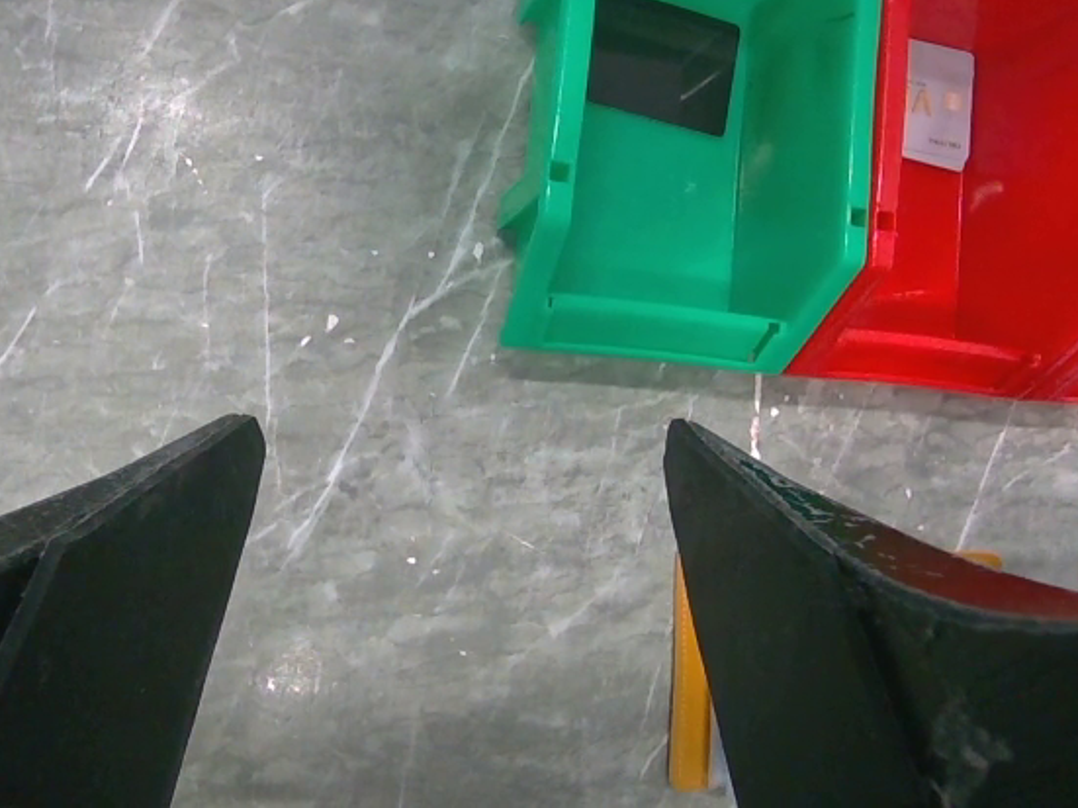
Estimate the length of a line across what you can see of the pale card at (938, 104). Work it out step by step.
True span: about 6.0 cm
Edge pixels: (935, 168), (942, 45)
Apparent span = sqrt((942 - 935)^2 + (168 - 45)^2) = 123 px
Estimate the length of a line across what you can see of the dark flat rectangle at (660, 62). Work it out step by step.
True span: about 5.2 cm
Edge pixels: (646, 116), (675, 6)
Apparent span = sqrt((675 - 646)^2 + (116 - 6)^2) = 114 px
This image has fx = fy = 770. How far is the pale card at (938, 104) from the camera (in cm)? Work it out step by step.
Depth = focal length * true span / apparent span = 770 * 6.0 / 123 = 37.6 cm
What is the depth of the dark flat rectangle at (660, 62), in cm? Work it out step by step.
Depth = focal length * true span / apparent span = 770 * 5.2 / 114 = 35.1 cm
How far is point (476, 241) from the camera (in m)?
0.32
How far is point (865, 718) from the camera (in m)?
0.07
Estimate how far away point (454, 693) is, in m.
0.32
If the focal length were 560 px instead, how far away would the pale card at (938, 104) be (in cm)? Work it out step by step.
Depth = focal length * true span / apparent span = 560 * 6.0 / 123 = 27.3 cm
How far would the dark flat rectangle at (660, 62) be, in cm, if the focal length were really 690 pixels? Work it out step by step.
Depth = focal length * true span / apparent span = 690 * 5.2 / 114 = 31.5 cm
